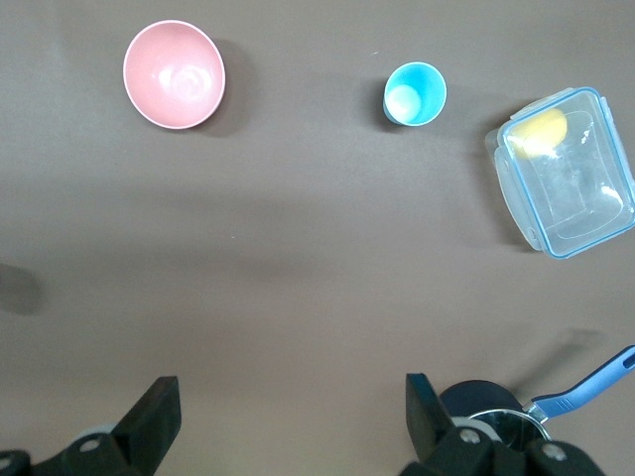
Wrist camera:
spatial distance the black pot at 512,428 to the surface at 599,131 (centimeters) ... 45.5
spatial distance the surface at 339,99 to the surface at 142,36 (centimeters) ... 27.5
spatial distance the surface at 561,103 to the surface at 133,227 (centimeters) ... 63.6
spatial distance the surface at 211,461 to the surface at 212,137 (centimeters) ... 55.7
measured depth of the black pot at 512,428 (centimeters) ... 59.3
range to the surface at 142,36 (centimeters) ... 50.0
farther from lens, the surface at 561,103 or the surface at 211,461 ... surface at 211,461
